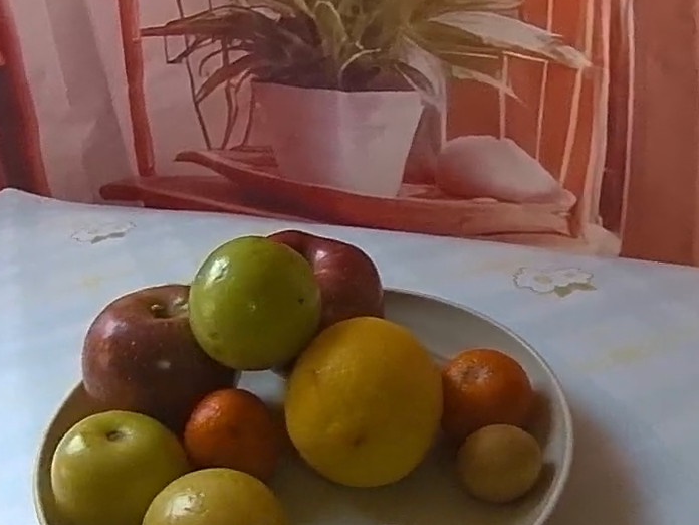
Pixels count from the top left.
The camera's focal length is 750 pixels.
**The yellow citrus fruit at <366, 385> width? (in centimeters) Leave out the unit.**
5

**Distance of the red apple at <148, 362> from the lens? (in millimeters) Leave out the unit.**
274

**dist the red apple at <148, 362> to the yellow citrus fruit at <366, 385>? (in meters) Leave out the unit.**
0.08

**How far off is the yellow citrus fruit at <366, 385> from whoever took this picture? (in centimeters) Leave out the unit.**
24

